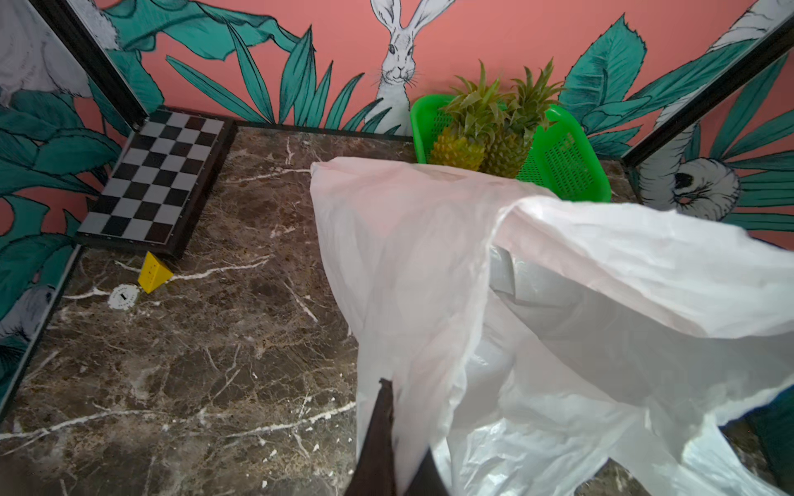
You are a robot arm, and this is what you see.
Prompt: how wide the chessboard at column 144, row 212 is? I need it in inches. Answer in a sentence.
Response: The width of the chessboard at column 144, row 212 is 6.2 inches.

Prompt: Looking at this picture, how long is the chessboard at column 144, row 212? I need it in inches. Answer in a sentence.
Response: The length of the chessboard at column 144, row 212 is about 10.8 inches.

Prompt: Which object lies further away from the lens, the green perforated basket at column 560, row 166 or the chessboard at column 144, row 212? Answer in a sentence.
Response: Given the green perforated basket at column 560, row 166 and the chessboard at column 144, row 212, the farther one from the lens is the green perforated basket.

Prompt: Say how far the chessboard at column 144, row 212 is from the green perforated basket at column 560, row 166. I need it in inches. Answer in a sentence.
Response: Going straight from the chessboard at column 144, row 212 to the green perforated basket at column 560, row 166 covers 31.4 inches.

